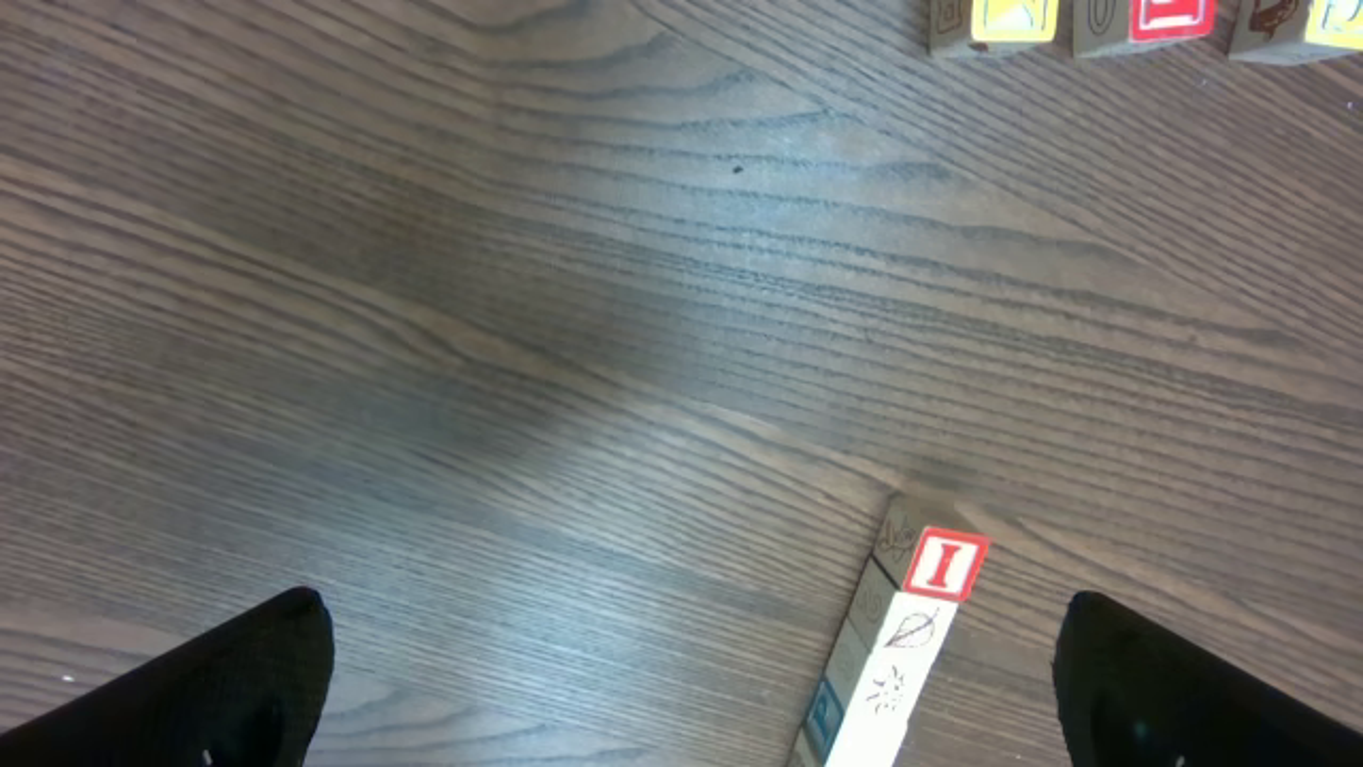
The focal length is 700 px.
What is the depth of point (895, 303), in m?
0.276
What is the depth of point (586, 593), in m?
0.293
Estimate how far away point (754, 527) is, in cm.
29.5
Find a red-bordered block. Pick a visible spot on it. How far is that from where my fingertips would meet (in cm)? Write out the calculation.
Where the fingertips would meet: at (677, 630), depth ≈ 9.5 cm
Red-bordered block: at (948, 557), depth ≈ 27.5 cm
Ahead = object depth - fingertip depth = 27.5 - 9.5 = 18.0 cm
Right of the fingertips ≈ 10.6 cm
Down from the fingertips ≈ 3.5 cm
Total distance = √(ahead² + right² + down²) = √(18.0² + 10.6² + 3.5²) = 21.2 cm
